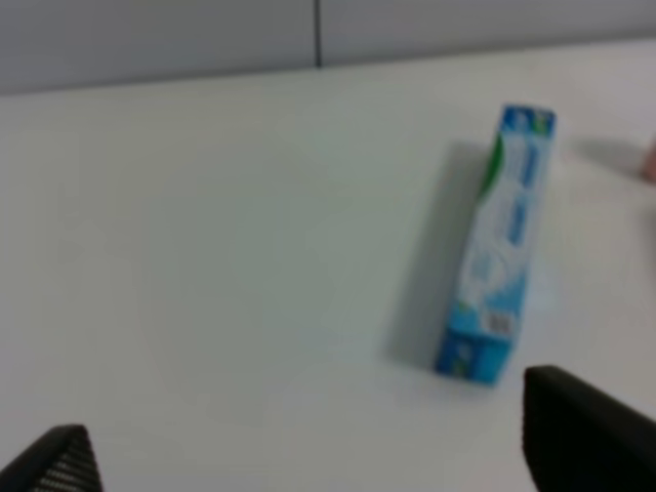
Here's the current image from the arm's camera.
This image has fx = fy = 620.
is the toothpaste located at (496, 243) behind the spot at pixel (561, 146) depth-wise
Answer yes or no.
no
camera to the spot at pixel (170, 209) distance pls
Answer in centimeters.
50.8 centimeters
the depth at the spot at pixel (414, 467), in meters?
0.371 meters
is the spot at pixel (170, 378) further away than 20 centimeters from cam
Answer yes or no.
yes
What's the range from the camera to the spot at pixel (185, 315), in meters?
0.442 meters
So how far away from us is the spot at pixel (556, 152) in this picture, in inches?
21.2 inches
